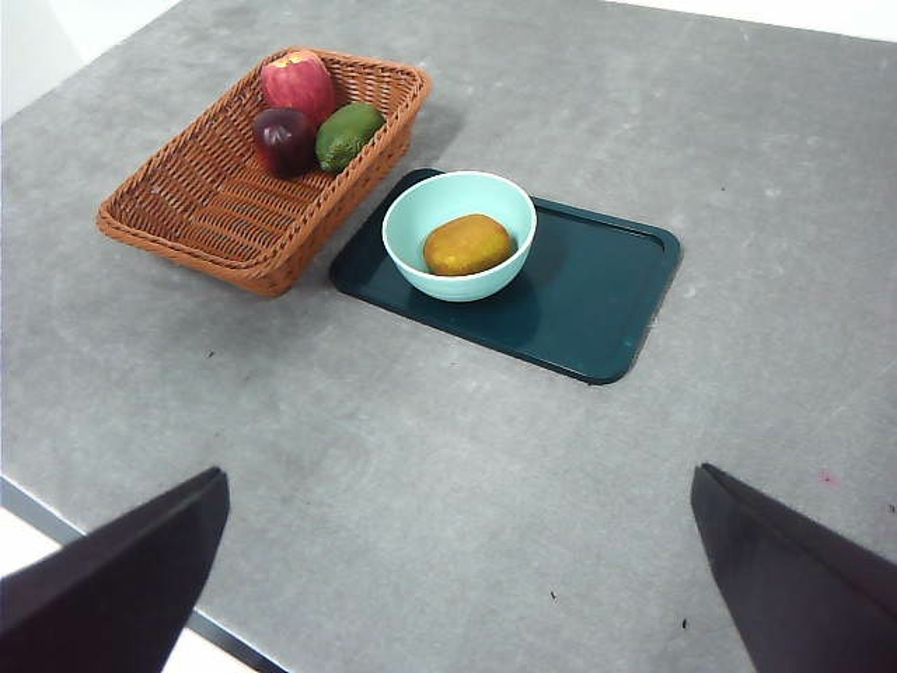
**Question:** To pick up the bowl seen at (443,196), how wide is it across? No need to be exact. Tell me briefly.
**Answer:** I'd say 115 mm.

